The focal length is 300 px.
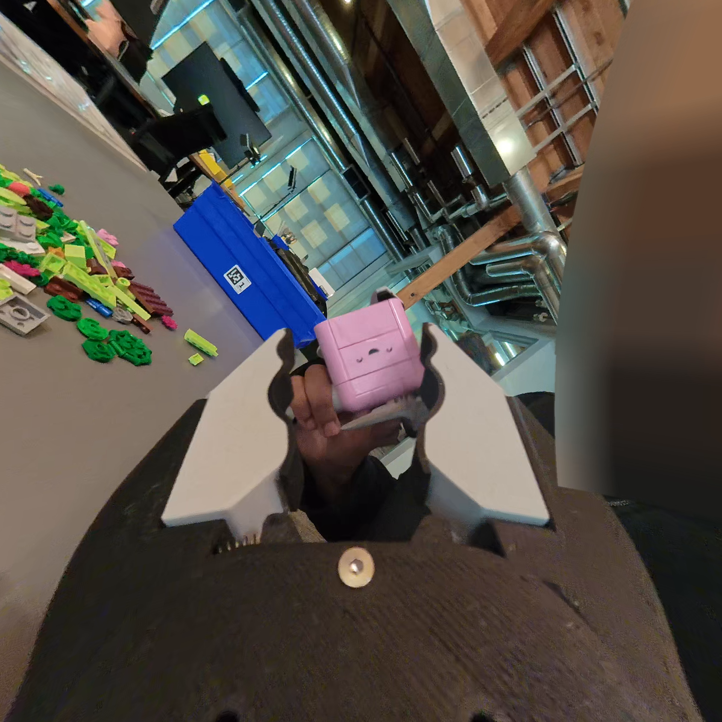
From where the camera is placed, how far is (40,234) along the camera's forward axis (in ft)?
0.624

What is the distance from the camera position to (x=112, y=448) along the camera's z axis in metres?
0.149

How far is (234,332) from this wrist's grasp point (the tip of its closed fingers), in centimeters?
32.1

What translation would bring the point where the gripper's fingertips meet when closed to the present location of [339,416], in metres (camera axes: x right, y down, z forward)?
(-0.018, 0.061, 0.102)

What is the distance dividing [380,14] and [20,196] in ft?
15.148

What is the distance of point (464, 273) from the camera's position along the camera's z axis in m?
4.063

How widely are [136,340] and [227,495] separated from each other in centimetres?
20.4

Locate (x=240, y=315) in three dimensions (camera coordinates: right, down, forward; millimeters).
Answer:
(-202, -76, 508)

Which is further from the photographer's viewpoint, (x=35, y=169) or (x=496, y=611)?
(x=35, y=169)

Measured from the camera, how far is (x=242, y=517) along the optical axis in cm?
6.3

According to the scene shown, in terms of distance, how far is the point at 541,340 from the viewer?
10.061 feet

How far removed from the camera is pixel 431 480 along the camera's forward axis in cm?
7.1

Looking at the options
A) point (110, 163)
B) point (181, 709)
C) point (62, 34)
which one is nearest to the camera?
point (181, 709)

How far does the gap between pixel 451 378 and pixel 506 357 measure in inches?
177.83

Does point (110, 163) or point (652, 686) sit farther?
point (110, 163)

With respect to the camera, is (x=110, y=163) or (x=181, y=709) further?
(x=110, y=163)

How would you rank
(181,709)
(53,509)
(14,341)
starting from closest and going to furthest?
(181,709) < (53,509) < (14,341)

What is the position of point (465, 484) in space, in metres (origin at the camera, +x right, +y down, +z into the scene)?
(0.023, 0.027, 0.067)

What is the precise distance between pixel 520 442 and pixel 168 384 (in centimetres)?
23.0

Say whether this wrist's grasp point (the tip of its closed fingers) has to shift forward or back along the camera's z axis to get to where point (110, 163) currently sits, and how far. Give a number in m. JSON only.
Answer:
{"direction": "forward", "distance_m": 0.291}

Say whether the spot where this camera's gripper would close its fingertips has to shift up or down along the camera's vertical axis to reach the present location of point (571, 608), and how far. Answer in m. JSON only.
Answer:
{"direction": "down", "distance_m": 0.054}

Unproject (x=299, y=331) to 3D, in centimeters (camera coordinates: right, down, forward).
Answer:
(-10.6, -5.0, 51.8)

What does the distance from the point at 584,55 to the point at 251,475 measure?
355.2 cm

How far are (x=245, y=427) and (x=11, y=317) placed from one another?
6.10 inches

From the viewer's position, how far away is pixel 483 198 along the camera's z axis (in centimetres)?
289.5

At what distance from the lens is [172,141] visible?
1.922 metres

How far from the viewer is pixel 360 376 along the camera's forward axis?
0.145 meters
